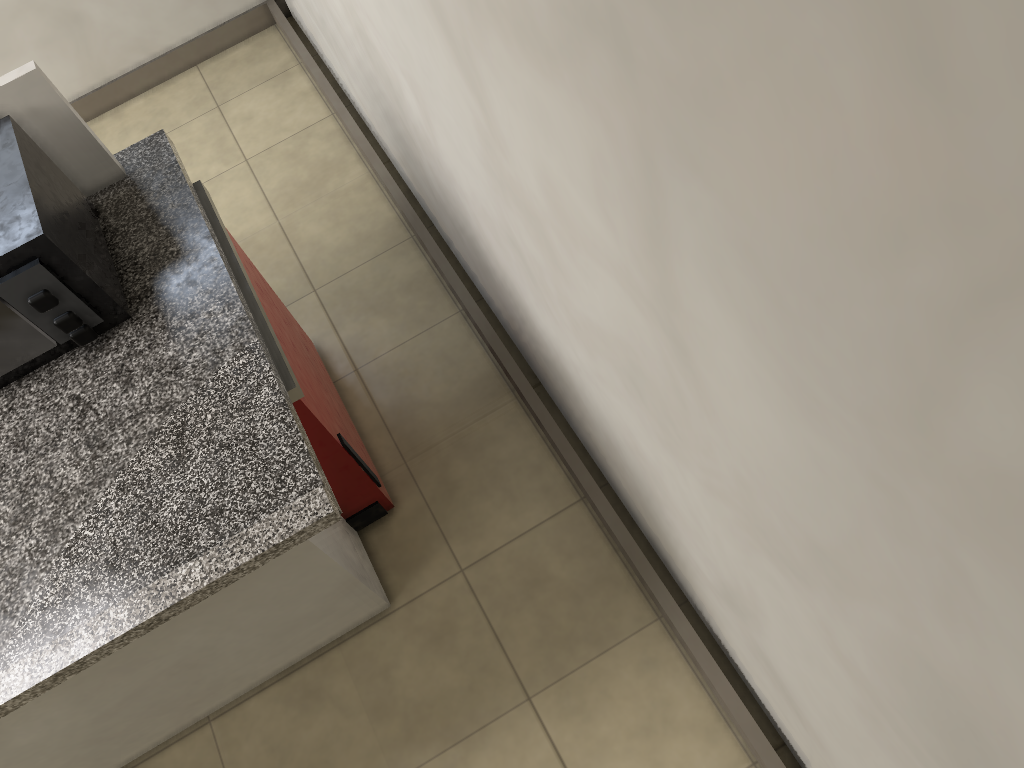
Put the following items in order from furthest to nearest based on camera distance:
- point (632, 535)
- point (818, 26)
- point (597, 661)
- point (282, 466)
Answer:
point (632, 535)
point (597, 661)
point (282, 466)
point (818, 26)

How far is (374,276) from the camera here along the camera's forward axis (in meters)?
3.32

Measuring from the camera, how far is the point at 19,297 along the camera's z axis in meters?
1.93

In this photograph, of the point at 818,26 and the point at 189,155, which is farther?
the point at 189,155

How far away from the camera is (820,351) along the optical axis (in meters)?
0.81

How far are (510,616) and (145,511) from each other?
1.15 m

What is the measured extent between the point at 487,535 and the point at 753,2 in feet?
7.34

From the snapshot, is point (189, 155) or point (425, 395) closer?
point (425, 395)

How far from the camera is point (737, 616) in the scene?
1915 millimetres

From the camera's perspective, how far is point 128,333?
83.69 inches

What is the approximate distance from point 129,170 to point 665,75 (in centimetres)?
209.4

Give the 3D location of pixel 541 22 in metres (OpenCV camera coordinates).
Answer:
(0.037, -0.451, 1.037)

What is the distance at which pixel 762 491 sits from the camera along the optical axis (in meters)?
1.23

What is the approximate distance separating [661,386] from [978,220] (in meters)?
0.93

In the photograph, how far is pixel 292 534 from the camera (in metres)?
1.74

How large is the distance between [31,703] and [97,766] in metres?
0.58

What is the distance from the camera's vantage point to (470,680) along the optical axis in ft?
8.15

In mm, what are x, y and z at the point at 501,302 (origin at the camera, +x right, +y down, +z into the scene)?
(-35, -271, 2768)

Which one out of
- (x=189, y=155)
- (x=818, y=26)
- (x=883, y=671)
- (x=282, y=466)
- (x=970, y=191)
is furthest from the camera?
(x=189, y=155)

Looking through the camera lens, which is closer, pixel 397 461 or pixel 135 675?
pixel 135 675

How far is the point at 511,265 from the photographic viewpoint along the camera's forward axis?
7.212 ft

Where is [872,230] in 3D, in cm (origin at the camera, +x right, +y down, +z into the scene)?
(27.2, -11.6, 62.8)

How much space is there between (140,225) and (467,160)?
3.247ft
